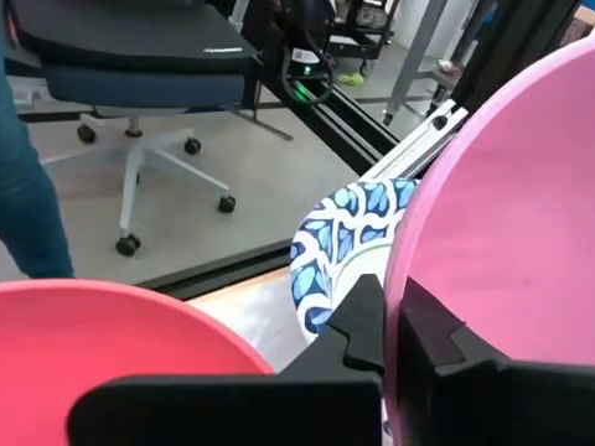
<question>Distance, the pink bowl at x=581, y=212 to point x=117, y=31? Tell me briefly.</question>
<answer>~43.4 in</answer>
<question>how far away is the pink bowl at x=581, y=212 from the camera in this shot
Tell me briefly.</question>
<answer>About 5.0 in from the camera.</answer>
<question>What's the extra depth of point x=192, y=191 beyond point x=331, y=124? Tell me briefly.</question>
<answer>By about 43.0 in.</answer>
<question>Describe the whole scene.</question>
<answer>A black gripper holds the edge of a pink, bowl-like object on the right, with a blue-and-white patterned dish behind it and a red rounded object at the lower left. Beyond the work surface are a wheeled office chair, part of a person's leg in blue, and some equipment on a pale floor.</answer>
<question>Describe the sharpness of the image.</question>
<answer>Somewhat soft and slightly blurry</answer>
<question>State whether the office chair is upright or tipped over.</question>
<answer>The office chair is standing upright on its wheeled base.</answer>
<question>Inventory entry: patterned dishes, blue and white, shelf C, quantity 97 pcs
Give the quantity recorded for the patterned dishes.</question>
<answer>97 pcs</answer>
